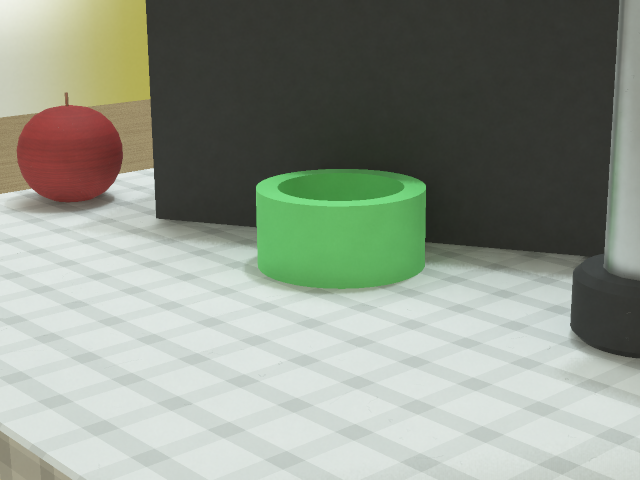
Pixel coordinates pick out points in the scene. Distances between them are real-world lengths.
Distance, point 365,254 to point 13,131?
4649 mm.
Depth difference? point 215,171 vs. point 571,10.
108 mm.
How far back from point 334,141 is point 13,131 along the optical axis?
4317 mm.
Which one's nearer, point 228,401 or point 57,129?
Point 228,401.
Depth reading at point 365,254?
640 mm.
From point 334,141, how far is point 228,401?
280 mm.
